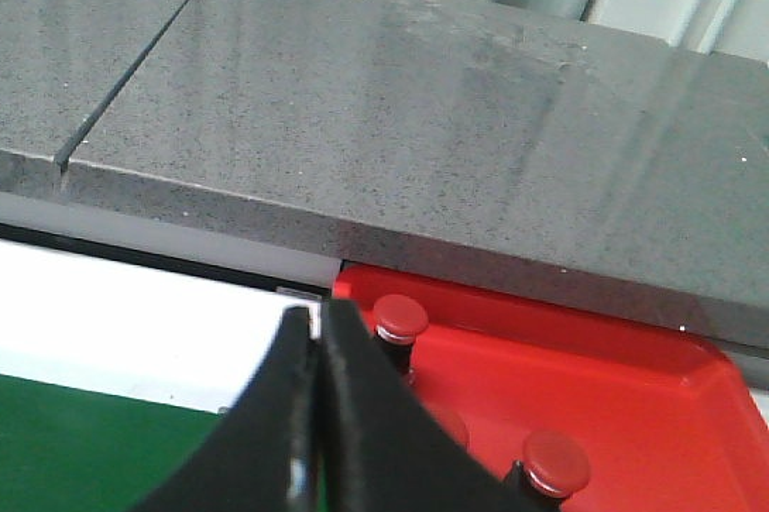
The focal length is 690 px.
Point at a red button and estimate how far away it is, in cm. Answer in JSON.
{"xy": [558, 466], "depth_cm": 39.2}
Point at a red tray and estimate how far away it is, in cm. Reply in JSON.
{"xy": [661, 412], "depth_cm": 54.7}
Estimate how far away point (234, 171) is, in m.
0.546
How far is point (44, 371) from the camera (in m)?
0.470
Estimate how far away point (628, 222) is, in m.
0.606
